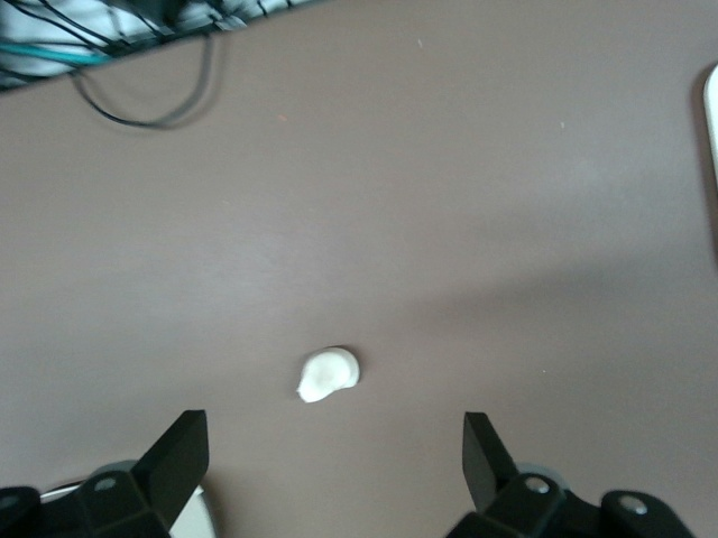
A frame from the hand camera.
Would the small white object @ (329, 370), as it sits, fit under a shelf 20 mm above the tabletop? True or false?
false
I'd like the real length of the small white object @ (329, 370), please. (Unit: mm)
61
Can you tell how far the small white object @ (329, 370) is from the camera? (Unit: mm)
419
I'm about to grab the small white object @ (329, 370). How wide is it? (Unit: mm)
42
